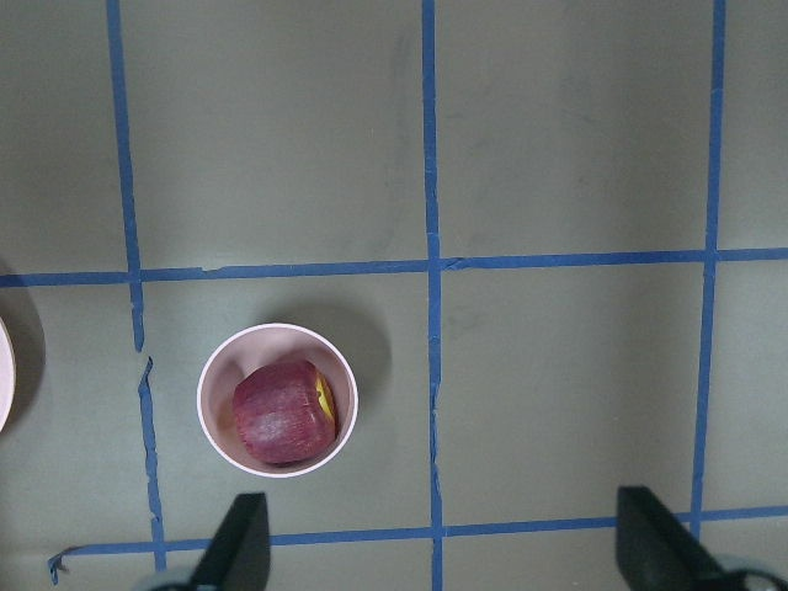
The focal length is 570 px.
The true width of the apple is 0.076 meters.
The distance from the camera to the bowl is 0.436 meters.
